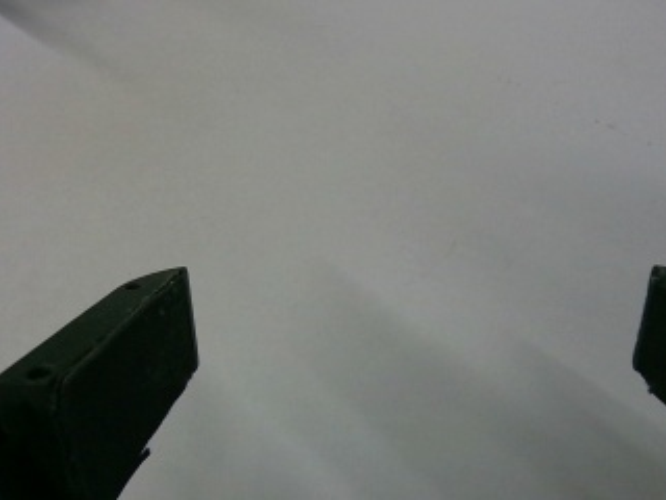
measured distance the surface at (302, 373) to the surface at (529, 140): 12 cm
the surface at (575, 255) depth estimate: 14 cm
distance between the surface at (42, 151) and the surface at (575, 255): 23 cm
